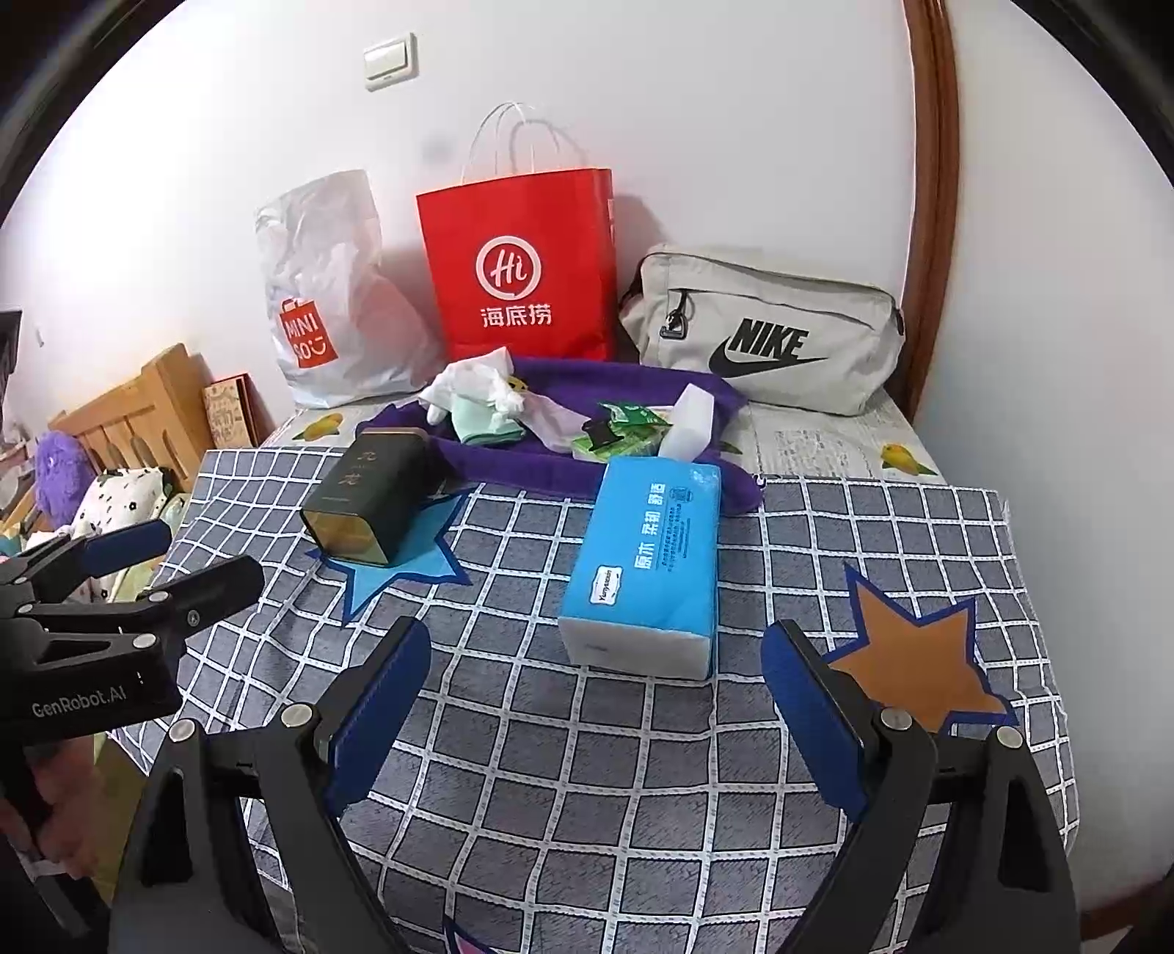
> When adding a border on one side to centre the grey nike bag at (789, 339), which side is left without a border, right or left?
left
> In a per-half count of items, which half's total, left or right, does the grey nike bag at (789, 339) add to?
right
